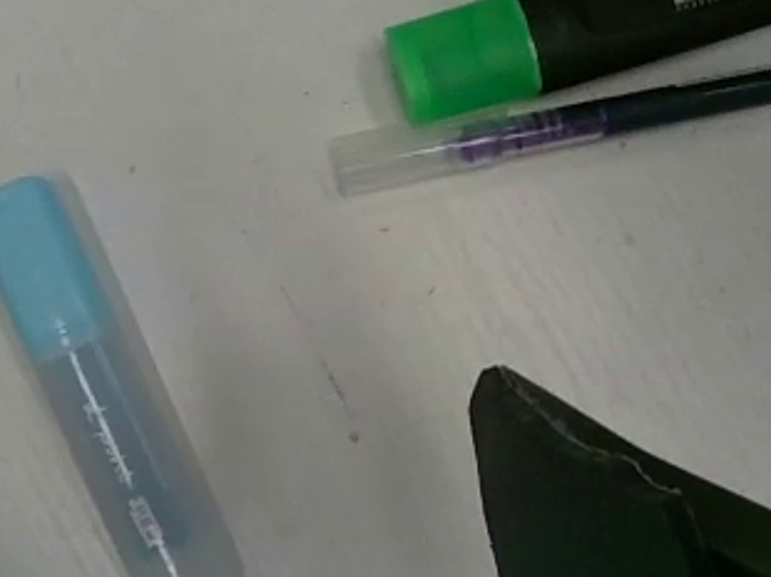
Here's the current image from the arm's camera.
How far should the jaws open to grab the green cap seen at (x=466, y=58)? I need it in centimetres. About 3.3 centimetres
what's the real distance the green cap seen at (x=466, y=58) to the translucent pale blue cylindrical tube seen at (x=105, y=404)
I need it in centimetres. About 12.6 centimetres
